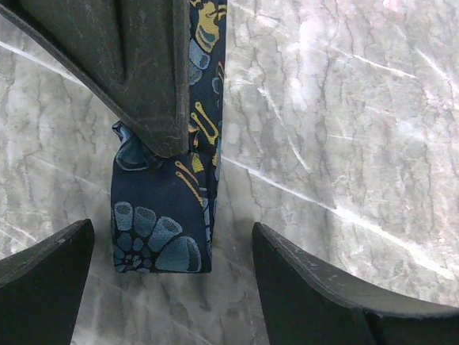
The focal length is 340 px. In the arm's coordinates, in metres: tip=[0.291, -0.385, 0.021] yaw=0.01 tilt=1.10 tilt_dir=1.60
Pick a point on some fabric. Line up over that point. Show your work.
Fabric: at (165, 188)
Going straight down, the gripper lands at: (171, 230)
Gap right in the image ≈ -0.001 m
Gap up in the image ≈ 0.014 m
Image right, in the arm's axes = (cos(yaw), sin(yaw)) = (cos(0.01), sin(0.01)) = (1.000, 0.010)
Image up, in the arm's axes = (-sin(yaw), cos(yaw)) = (-0.010, 1.000)
Move = gap right × image right + gap up × image up = -0.001 × (1.000, 0.010) + 0.014 × (-0.010, 1.000) = (-0.001, 0.014) m
New position = tip + move = (0.291, -0.385) + (-0.001, 0.014) = (0.290, -0.371) m
Length of the move = √((-0.001)² + 0.014²) = 0.014 m
Lined up before the move (within 0.02 m)? 0.014 < 0.02, so yes
